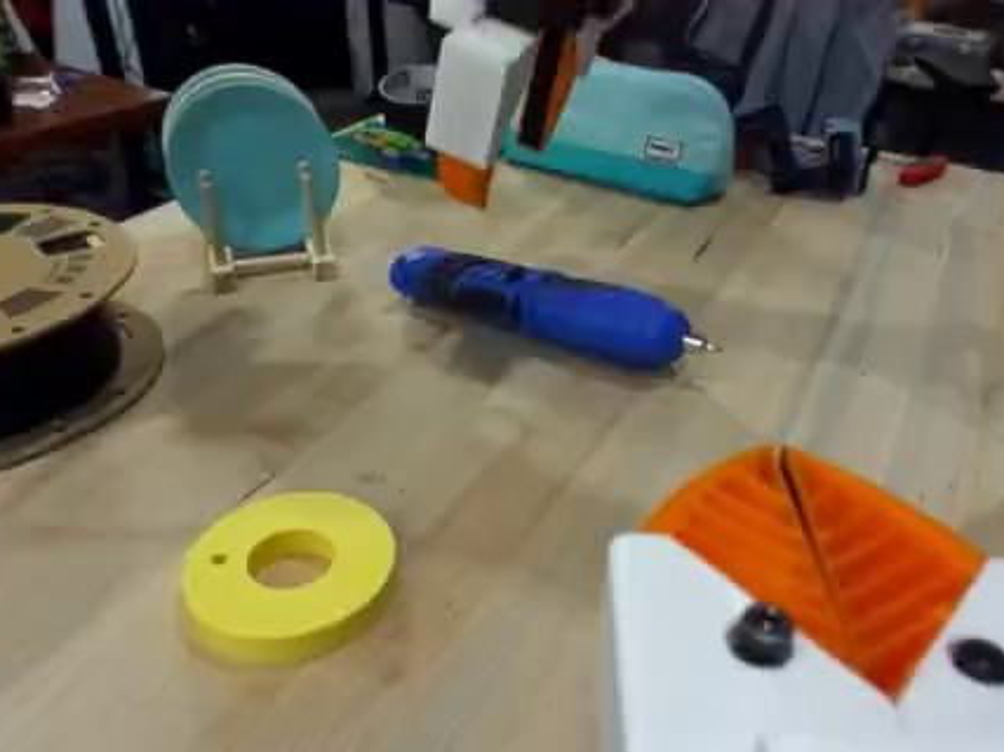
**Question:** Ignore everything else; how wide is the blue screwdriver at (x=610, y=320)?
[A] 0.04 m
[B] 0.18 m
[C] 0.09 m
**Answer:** [A] 0.04 m

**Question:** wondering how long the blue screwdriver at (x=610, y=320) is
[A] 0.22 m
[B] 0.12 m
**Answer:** [A] 0.22 m

